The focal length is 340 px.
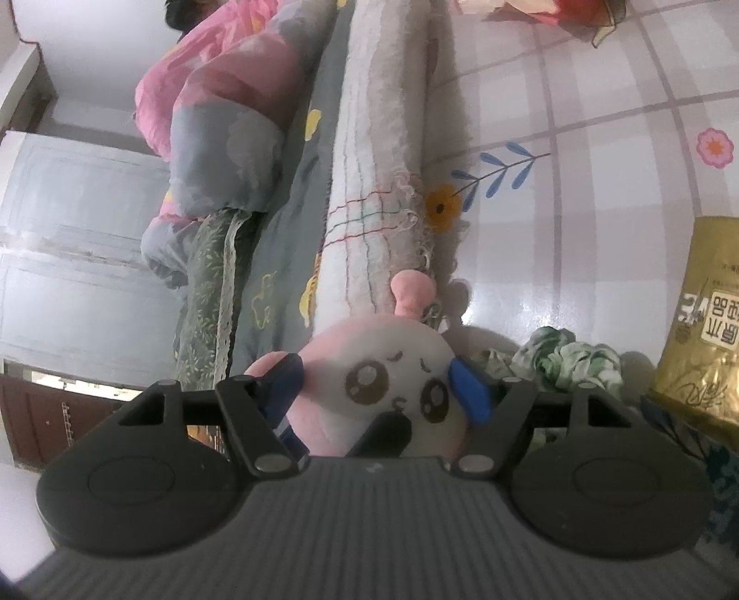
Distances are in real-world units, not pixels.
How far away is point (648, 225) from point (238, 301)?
0.518 meters

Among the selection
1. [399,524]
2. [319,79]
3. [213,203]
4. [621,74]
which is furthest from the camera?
[213,203]

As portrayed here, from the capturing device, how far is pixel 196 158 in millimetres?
426

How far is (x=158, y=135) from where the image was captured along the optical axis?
778mm

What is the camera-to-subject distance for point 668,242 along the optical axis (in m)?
0.111

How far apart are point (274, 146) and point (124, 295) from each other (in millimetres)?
2570

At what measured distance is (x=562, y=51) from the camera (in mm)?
156

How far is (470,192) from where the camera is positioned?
0.206 meters

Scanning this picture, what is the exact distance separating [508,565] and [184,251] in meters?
0.928

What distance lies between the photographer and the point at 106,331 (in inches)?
83.17

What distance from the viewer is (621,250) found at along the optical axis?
0.130 m

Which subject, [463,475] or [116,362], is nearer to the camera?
[463,475]

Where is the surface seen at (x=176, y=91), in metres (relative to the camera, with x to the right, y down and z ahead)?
(-0.548, -0.537, 0.731)

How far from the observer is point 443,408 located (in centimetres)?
12.6

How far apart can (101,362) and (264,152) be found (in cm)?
267.7

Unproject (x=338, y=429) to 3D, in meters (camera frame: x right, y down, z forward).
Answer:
(-0.013, 0.053, 0.119)

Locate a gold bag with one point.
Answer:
[702,332]
